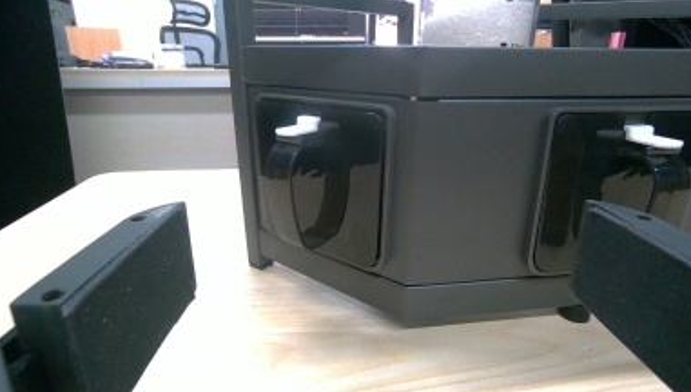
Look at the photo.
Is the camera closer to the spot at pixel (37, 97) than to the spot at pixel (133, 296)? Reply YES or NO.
NO.
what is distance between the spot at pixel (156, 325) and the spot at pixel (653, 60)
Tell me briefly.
Best guess: 0.237 m.
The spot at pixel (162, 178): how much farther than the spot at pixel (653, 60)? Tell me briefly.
The spot at pixel (162, 178) is 0.333 m farther back.
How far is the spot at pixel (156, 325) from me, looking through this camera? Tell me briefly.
The spot at pixel (156, 325) sits about 0.081 m away.
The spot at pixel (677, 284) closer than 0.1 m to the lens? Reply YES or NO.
YES.
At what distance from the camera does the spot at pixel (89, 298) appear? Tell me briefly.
About 0.062 m from the camera.
